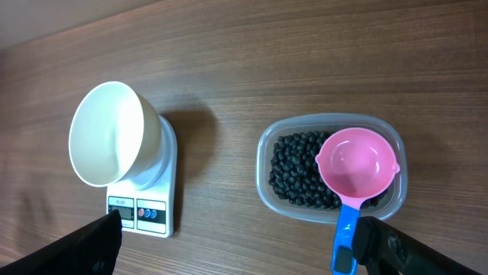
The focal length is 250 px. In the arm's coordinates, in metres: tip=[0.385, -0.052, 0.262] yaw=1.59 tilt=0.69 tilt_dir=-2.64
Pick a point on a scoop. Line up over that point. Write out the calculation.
Scoop: at (357, 165)
Going straight down, the gripper lands at: (307, 196)
Error right in the image ≈ 0.056 m
Error up in the image ≈ 0.035 m
Image right, in the arm's axes = (cos(yaw), sin(yaw)) = (cos(1.59), sin(1.59)) = (-0.019, 1.000)
Image up, in the arm's axes = (-sin(yaw), cos(yaw)) = (-1.000, -0.019)
Move = error right × image right + error up × image up = 0.056 × (-0.019, 1.000) + 0.035 × (-1.000, -0.019) = (-0.036, 0.055) m
Goal = tip + move = (0.385, -0.052) + (-0.036, 0.055) = (0.349, 0.003) m
Length of the move = √((-0.036)² + 0.055²) = 0.066 m
Lined up before the move (within 0.02 m)? 0.066 ≥ 0.02, so no
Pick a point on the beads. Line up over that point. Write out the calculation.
Beads: at (297, 172)
Going straight down, the gripper lands at: (307, 196)
Error right in the image ≈ -0.011 m
Error up in the image ≈ 0.028 m
Image right, in the arm's axes = (cos(yaw), sin(yaw)) = (cos(1.59), sin(1.59)) = (-0.019, 1.000)
Image up, in the arm's axes = (-sin(yaw), cos(yaw)) = (-1.000, -0.019)
Move = error right × image right + error up × image up = -0.011 × (-0.019, 1.000) + 0.028 × (-1.000, -0.019) = (-0.028, -0.012) m
Goal = tip + move = (0.385, -0.052) + (-0.028, -0.012) = (0.357, -0.064) m
Length of the move = √((-0.028)² + (-0.012)²) = 0.030 m
Lined up before the move (within 0.02 m)? 0.030 ≥ 0.02, so no
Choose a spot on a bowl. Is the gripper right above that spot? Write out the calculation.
Bowl: at (110, 134)
Going straight down, the gripper lands at: (307, 196)
Error right in the image ≈ -0.347 m
Error up in the image ≈ 0.099 m
Image right, in the arm's axes = (cos(yaw), sin(yaw)) = (cos(1.59), sin(1.59)) = (-0.019, 1.000)
Image up, in the arm's axes = (-sin(yaw), cos(yaw)) = (-1.000, -0.019)
Move = error right × image right + error up × image up = -0.347 × (-0.019, 1.000) + 0.099 × (-1.000, -0.019) = (-0.092, -0.349) m
Goal = tip + move = (0.385, -0.052) + (-0.092, -0.349) = (0.293, -0.401) m
Length of the move = √((-0.092)² + (-0.349)²) = 0.361 m
Lined up (within 0.02 m)? 0.361 ≥ 0.02, so no
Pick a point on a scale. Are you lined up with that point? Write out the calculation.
Scale: at (141, 215)
Going straight down, the gripper lands at: (307, 196)
Error right in the image ≈ -0.294 m
Error up in the image ≈ -0.046 m
Image right, in the arm's axes = (cos(yaw), sin(yaw)) = (cos(1.59), sin(1.59)) = (-0.019, 1.000)
Image up, in the arm's axes = (-sin(yaw), cos(yaw)) = (-1.000, -0.019)
Move = error right × image right + error up × image up = -0.294 × (-0.019, 1.000) + (-0.046) × (-1.000, -0.019) = (0.052, -0.293) m
Goal = tip + move = (0.385, -0.052) + (0.052, -0.293) = (0.437, -0.345) m
Length of the move = √(0.052² + (-0.293)²) = 0.298 m
Lined up (within 0.02 m)? 0.298 ≥ 0.02, so no
